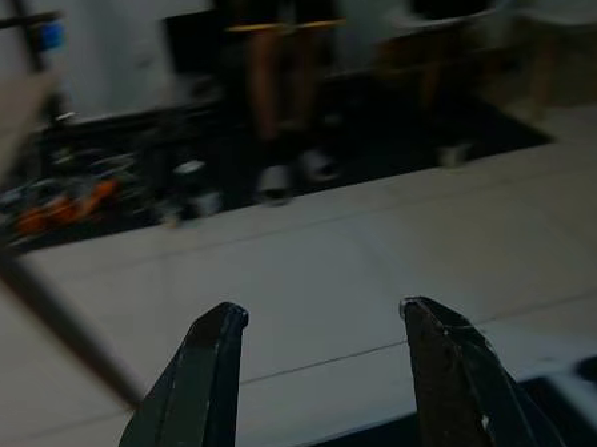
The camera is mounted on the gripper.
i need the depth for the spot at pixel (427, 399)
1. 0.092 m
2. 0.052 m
1.
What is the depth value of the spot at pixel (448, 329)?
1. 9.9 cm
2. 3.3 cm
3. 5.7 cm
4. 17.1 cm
1.
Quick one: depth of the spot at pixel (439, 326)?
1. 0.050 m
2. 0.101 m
2.
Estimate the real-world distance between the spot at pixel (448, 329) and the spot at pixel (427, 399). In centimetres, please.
1.4 cm
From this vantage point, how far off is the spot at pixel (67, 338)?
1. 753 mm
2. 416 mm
1.
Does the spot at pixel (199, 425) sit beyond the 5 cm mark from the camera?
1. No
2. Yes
2.
